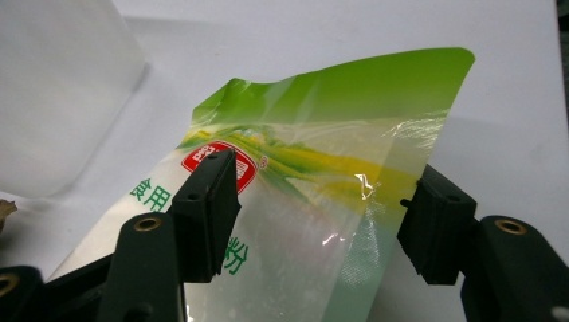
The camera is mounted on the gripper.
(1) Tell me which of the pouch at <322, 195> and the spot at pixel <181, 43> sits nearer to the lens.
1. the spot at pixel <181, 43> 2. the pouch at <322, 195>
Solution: 2
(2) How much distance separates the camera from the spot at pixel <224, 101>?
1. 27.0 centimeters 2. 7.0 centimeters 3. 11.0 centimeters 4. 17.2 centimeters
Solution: 4
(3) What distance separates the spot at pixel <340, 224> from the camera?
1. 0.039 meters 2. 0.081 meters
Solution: 2
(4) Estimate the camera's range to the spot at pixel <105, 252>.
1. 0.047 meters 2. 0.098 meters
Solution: 2
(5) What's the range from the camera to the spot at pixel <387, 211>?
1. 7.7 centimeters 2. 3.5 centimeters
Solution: 1
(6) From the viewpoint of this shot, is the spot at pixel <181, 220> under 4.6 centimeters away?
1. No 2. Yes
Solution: 1
